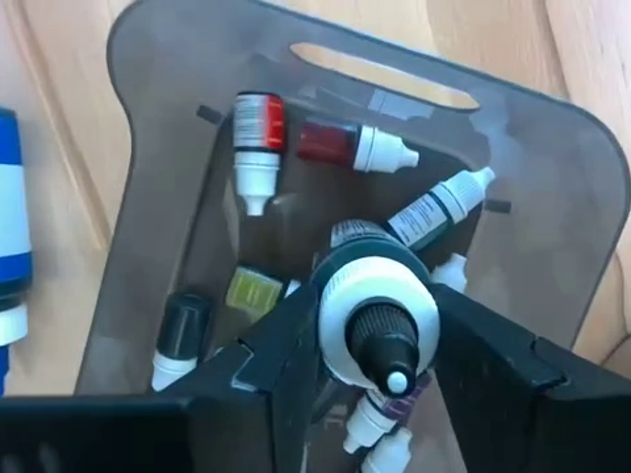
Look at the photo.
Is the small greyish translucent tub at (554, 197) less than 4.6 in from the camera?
no

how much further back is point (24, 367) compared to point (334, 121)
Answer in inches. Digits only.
1.1

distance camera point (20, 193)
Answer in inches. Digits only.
7.1

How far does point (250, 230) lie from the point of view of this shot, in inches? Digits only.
7.4

